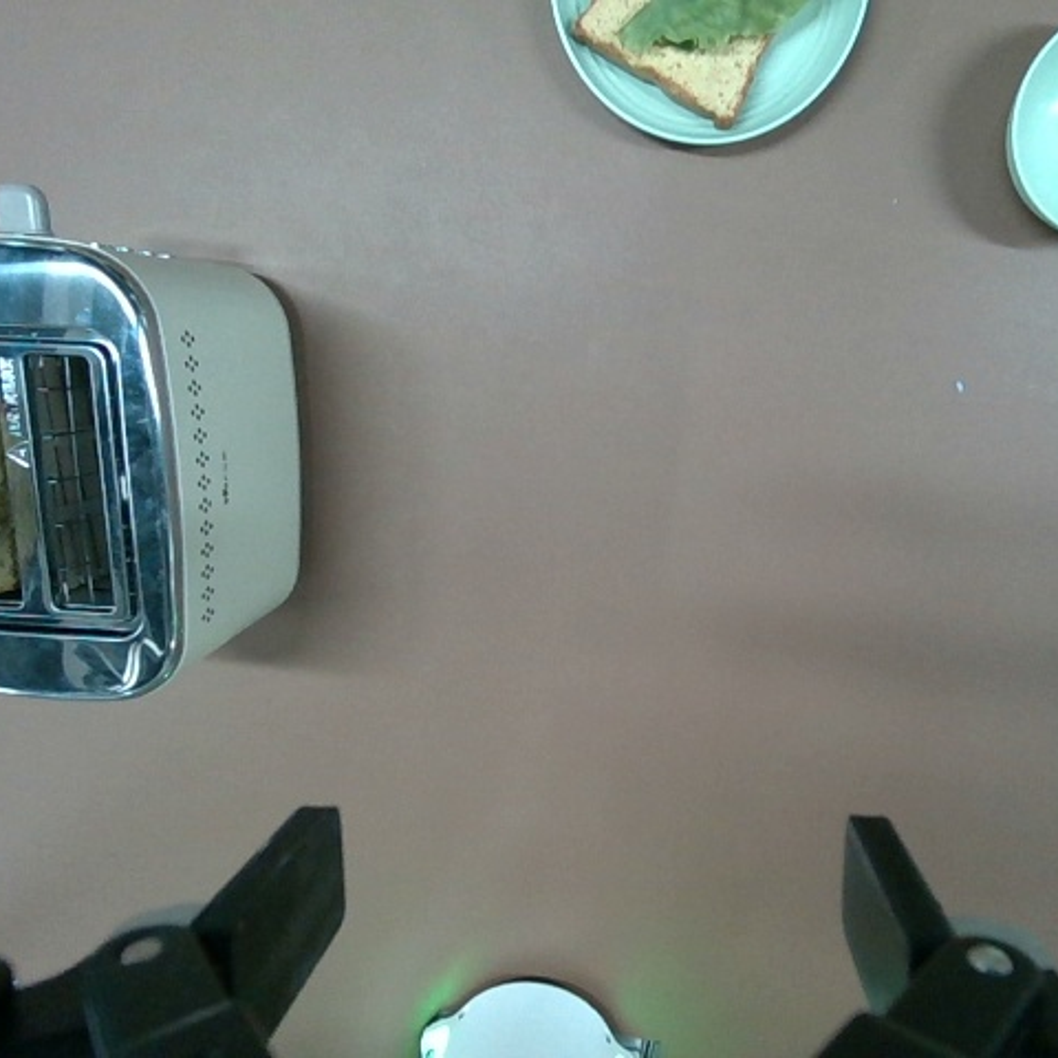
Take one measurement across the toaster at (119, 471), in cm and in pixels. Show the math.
Real size ≈ 25.3 cm
Edge pixels: (119, 247), (119, 697)
Apparent size = 697 - 247 = 450 px
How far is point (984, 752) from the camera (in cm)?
65.7
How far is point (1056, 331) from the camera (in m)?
0.58
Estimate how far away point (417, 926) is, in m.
0.71
